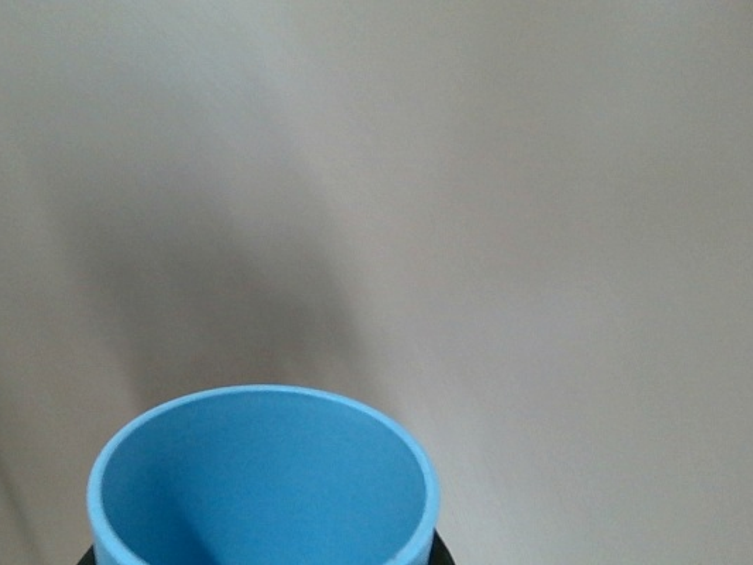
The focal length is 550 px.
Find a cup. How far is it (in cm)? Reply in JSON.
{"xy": [264, 514], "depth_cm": 15.8}
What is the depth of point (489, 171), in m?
0.248
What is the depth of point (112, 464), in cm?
12.7
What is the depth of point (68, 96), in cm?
25.3
